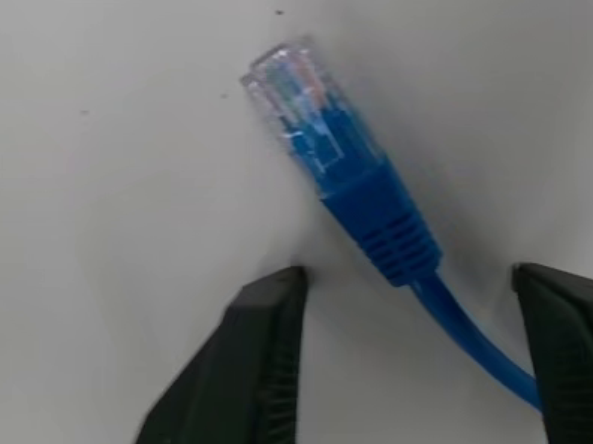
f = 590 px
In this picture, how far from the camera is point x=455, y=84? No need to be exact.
Estimated at 94 millimeters.
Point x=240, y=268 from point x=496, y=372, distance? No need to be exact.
roughly 50 millimeters
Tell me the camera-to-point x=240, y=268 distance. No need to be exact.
It's 106 millimeters away.
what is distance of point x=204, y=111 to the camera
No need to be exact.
It's roughly 95 millimeters from the lens.
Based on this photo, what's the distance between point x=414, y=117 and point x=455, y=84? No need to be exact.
They're about 9 millimeters apart.
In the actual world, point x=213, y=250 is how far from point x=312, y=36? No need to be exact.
approx 40 millimeters
